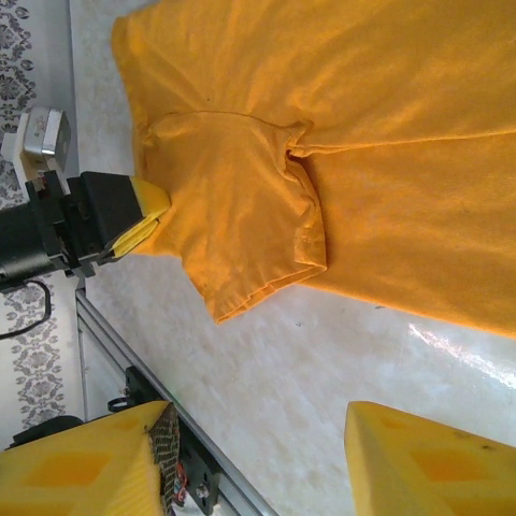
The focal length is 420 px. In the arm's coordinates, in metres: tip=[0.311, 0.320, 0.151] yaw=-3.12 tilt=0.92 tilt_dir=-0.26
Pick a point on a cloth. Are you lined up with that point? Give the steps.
Cloth: pixel (392, 153)
Where the gripper would land if it went straight down: (513, 301)
Error right in the picture ≈ -0.062 m
Error up in the picture ≈ 0.061 m
Picture right, in the arm's axes = (cos(yaw), sin(yaw)) = (cos(-3.12), sin(-3.12)) = (-1.000, -0.022)
Picture up, in the arm's axes = (-sin(yaw), cos(yaw)) = (0.022, -1.000)
Move = error right × picture right + error up × picture up = -0.062 × (-1.000, -0.022) + 0.061 × (0.022, -1.000) = (0.063, -0.060) m
New position = tip + move = (0.311, 0.320) + (0.063, -0.060) = (0.374, 0.260) m
Distance to move = √(0.063² + (-0.060)²) = 0.087 m
Lined up (within 0.02 m)? 0.087 ≥ 0.02, so no
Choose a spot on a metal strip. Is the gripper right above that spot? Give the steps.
Metal strip: pixel (240, 497)
Where the gripper would land if it went straight down: (513, 301)
Error right in the picture ≈ -0.207 m
Error up in the picture ≈ -0.245 m
Picture right, in the arm's axes = (cos(yaw), sin(yaw)) = (cos(-3.12), sin(-3.12)) = (-1.000, -0.022)
Picture up, in the arm's axes = (-sin(yaw), cos(yaw)) = (0.022, -1.000)
Move = error right × picture right + error up × picture up = -0.207 × (-1.000, -0.022) + (-0.245) × (0.022, -1.000) = (0.202, 0.250) m
New position = tip + move = (0.311, 0.320) + (0.202, 0.250) = (0.513, 0.570) m
Distance to move = √(0.202² + 0.250²) = 0.321 m
Lined up (within 0.02 m)? 0.321 ≥ 0.02, so no
